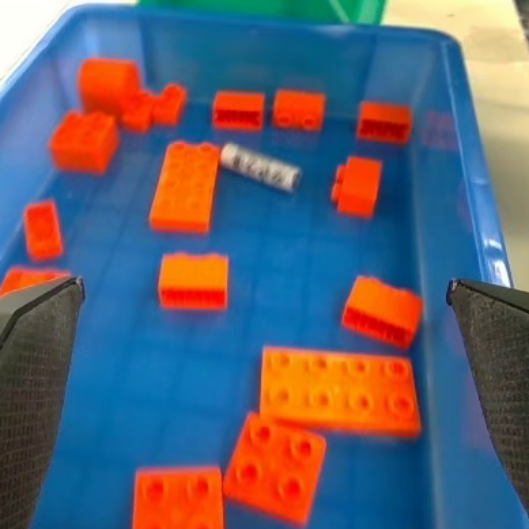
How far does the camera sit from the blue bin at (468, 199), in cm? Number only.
21
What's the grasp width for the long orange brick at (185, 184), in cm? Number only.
3
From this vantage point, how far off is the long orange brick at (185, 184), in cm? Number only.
29
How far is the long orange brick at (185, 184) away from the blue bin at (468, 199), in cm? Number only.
14
